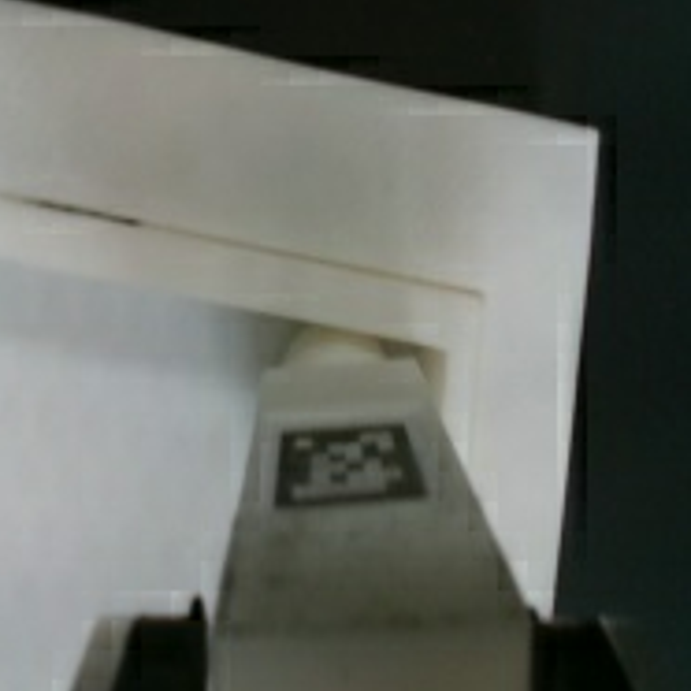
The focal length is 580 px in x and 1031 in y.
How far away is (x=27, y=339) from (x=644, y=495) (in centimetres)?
15.5

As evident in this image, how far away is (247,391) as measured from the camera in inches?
5.63

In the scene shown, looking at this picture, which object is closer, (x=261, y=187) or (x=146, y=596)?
(x=261, y=187)

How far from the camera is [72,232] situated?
110 mm

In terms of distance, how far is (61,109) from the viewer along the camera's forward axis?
0.352 ft

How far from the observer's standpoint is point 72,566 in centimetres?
14.5

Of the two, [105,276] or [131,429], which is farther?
[131,429]

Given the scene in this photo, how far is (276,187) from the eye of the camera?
0.367 ft

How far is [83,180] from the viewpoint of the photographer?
0.109m

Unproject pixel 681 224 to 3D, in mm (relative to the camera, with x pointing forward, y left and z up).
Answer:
(147, -82, 17)

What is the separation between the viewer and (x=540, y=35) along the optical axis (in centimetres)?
14.0

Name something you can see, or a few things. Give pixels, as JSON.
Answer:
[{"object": "leg", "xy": [365, 495]}]

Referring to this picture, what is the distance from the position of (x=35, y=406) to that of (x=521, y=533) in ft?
0.373

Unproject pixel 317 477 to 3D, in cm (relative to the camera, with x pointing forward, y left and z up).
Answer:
(7.6, 0.4, -1.0)

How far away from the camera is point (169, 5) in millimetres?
134

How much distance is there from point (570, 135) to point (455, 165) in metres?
0.022
